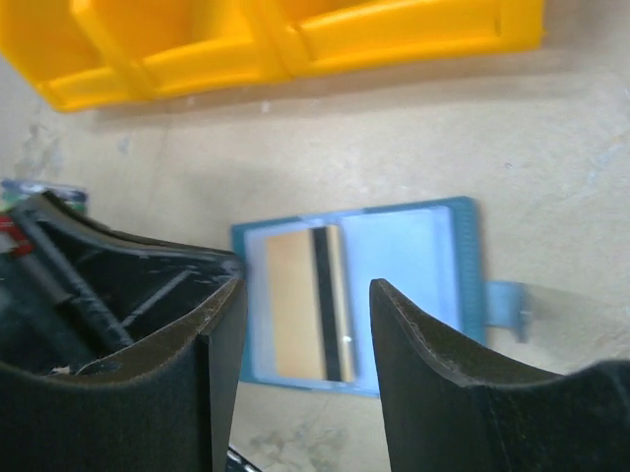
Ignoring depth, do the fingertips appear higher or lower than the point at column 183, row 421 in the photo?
higher
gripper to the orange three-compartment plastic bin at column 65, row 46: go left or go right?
left
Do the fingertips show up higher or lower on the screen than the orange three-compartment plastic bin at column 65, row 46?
lower
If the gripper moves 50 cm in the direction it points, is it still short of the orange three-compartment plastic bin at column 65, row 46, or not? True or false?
false
